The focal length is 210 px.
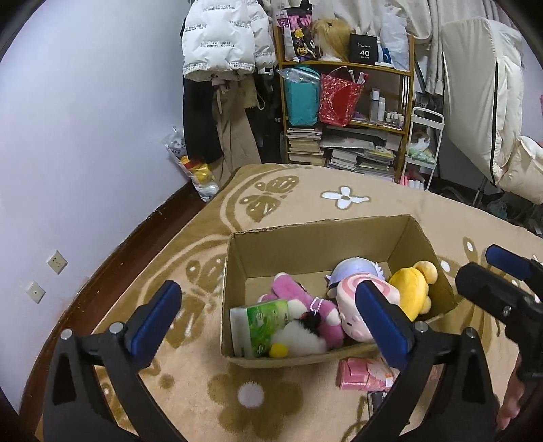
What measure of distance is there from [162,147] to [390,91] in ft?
4.475

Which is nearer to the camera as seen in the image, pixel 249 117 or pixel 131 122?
pixel 131 122

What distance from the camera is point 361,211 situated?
0.412 meters

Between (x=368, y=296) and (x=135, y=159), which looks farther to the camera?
(x=135, y=159)

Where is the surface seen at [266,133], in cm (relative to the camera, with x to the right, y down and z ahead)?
(-1.4, -51.4, 114.7)

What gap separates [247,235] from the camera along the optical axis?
0.244 metres

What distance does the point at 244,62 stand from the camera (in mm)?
657

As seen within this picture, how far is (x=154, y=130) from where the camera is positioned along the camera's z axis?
938mm

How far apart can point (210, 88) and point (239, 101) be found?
179 millimetres

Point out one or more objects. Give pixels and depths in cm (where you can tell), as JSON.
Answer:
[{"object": "black-and-white plush", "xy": [299, 335], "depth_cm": 17.7}, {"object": "pink packet", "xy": [363, 373], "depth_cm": 17.6}, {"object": "cardboard box", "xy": [315, 235], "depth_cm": 25.3}, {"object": "pink swirl plush", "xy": [353, 306]}, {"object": "lilac plush", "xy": [353, 270]}, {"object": "yellow plush", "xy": [410, 289], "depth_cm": 18.6}]

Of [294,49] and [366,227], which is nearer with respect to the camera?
[366,227]

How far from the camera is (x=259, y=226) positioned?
16.57 inches

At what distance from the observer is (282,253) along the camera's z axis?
0.274 metres

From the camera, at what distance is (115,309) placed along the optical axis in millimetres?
293

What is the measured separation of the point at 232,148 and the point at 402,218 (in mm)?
1045

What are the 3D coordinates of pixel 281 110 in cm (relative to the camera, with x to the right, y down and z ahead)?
(7.5, -63.1, 107.2)

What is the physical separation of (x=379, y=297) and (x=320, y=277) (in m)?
0.228

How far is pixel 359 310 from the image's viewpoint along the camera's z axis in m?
0.101
